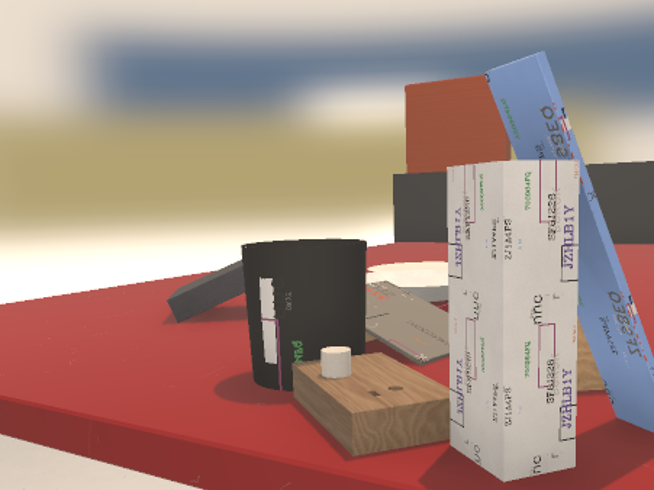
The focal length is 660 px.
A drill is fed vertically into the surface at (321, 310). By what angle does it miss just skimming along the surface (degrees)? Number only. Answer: 2
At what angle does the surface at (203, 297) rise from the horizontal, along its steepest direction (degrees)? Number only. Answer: 90
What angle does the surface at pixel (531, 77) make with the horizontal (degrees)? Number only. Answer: 65
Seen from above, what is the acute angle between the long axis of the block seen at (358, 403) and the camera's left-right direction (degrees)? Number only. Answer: 72
